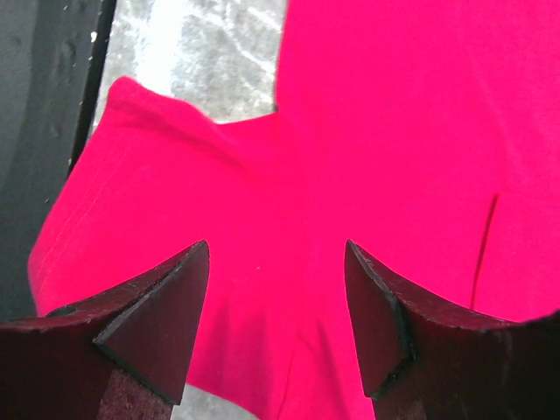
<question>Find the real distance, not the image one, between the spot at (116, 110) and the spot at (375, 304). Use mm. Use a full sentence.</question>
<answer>The direct distance between the spot at (116, 110) and the spot at (375, 304) works out to 196 mm.</answer>
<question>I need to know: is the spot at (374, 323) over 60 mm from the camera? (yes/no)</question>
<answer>Yes.</answer>
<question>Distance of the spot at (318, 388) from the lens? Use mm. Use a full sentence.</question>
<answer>From the look of it, the spot at (318, 388) is 242 mm from the camera.</answer>
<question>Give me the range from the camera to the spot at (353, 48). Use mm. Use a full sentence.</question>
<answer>The distance between the camera and the spot at (353, 48) comes out to 247 mm.</answer>
